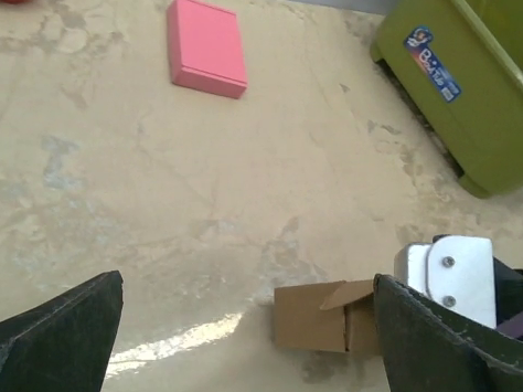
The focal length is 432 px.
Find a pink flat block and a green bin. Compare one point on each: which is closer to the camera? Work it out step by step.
Pink flat block: at (205, 44), depth ≈ 50.3 cm
Green bin: at (483, 108), depth ≈ 59.3 cm
Comparison: 50.3 < 59.3
Answer: pink flat block
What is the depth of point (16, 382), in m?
0.085
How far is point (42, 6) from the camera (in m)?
0.453
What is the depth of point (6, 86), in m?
0.391
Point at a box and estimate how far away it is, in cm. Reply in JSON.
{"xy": [312, 319], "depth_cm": 33.6}
